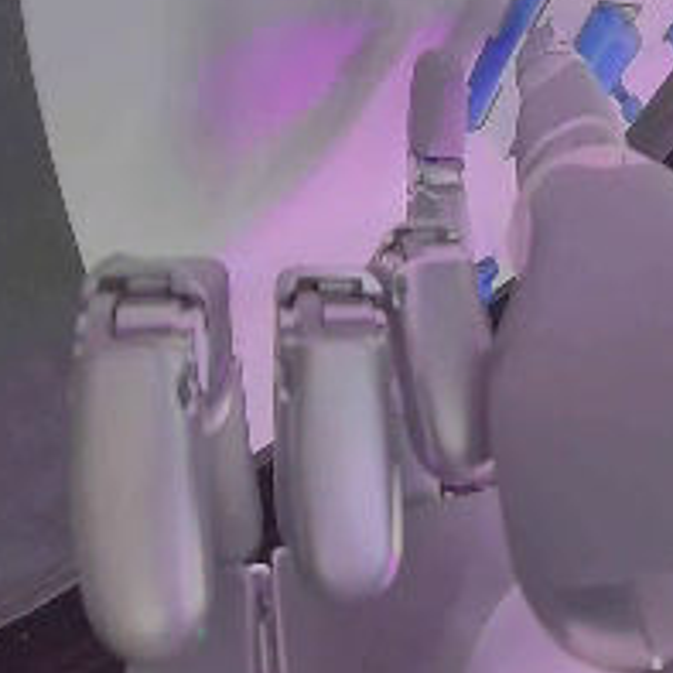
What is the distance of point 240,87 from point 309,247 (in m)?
0.081

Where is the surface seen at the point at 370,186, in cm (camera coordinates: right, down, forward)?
(1.2, -4.5, 17.2)

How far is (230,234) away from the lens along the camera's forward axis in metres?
0.149

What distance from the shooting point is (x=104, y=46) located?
0.080 meters

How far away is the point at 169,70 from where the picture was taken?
92 millimetres

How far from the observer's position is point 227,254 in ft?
0.514

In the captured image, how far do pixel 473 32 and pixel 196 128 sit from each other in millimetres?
87

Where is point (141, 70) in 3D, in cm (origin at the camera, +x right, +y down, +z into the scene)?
(-4.3, -4.1, 8.8)

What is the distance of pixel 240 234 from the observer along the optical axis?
0.153 meters

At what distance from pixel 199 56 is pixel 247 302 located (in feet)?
0.337

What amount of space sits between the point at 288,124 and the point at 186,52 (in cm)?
3.9

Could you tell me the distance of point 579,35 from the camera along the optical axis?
0.128 metres

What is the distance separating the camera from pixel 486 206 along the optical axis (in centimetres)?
25.7

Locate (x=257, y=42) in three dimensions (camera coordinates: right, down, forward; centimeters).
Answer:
(-2.1, -5.1, 9.7)

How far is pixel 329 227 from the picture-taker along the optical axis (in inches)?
7.07

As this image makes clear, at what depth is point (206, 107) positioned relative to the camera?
105mm

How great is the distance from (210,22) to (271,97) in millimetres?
27
